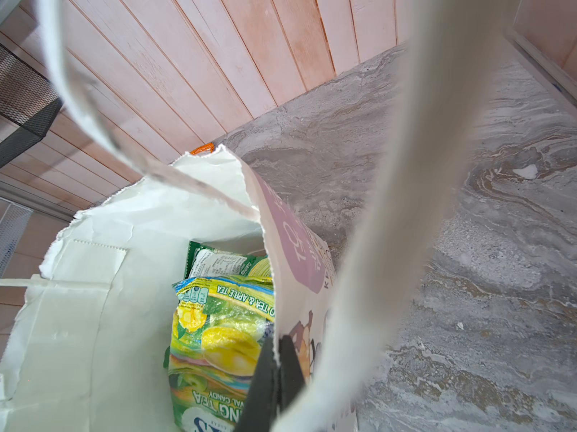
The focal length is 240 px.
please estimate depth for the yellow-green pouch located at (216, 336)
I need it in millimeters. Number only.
196

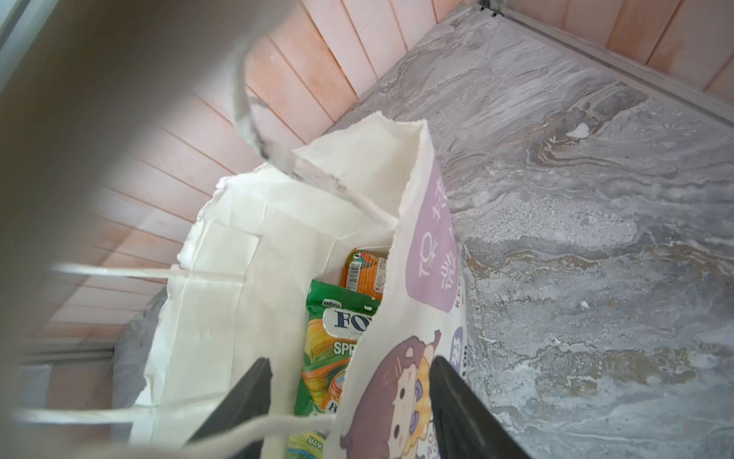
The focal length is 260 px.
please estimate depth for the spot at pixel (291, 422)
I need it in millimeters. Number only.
93

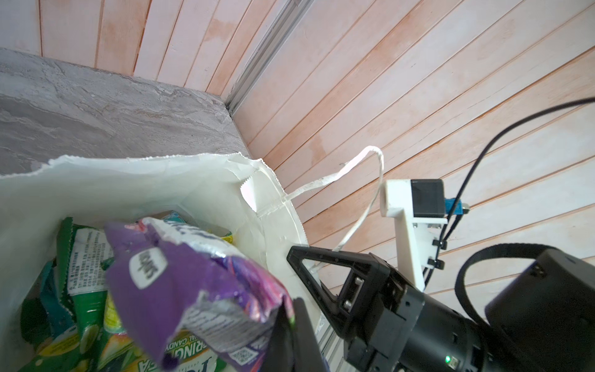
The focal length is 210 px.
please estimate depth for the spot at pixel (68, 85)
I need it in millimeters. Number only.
372

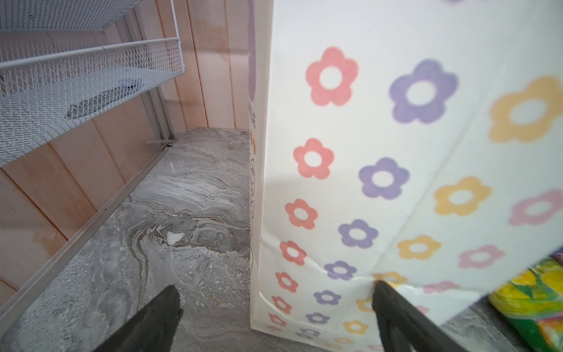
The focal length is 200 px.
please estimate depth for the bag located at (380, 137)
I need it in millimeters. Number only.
61

